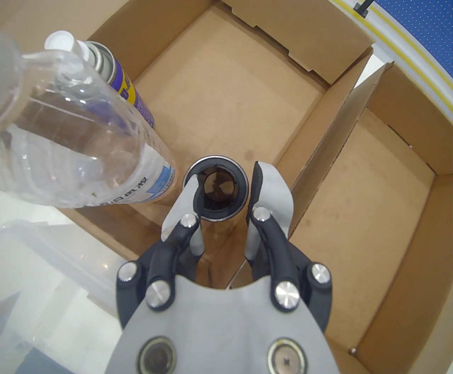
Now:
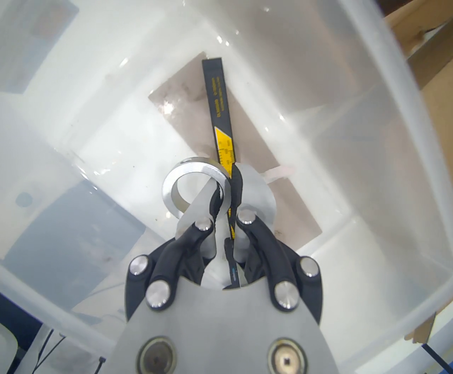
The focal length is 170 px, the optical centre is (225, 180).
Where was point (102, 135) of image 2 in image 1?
[59, 328]
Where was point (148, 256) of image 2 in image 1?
on the gripper
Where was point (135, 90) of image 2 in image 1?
[77, 293]
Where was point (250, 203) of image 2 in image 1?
moved
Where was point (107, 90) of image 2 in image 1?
[57, 296]
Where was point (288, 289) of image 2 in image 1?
on the gripper
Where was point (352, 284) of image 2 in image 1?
out of view
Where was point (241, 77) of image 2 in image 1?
hidden
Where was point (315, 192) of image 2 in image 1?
hidden
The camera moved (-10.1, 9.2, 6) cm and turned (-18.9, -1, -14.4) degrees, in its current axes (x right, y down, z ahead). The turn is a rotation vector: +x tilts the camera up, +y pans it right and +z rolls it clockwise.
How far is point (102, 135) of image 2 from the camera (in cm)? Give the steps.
Same point in image 1: (59, 328)
Lens distortion: too large to triangulate
Depth by eye ≈ 14.2 cm
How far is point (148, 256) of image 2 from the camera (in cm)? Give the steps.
Same point in image 1: it moves with the camera, so can't triangulate
Depth by eye ≈ 7.3 cm
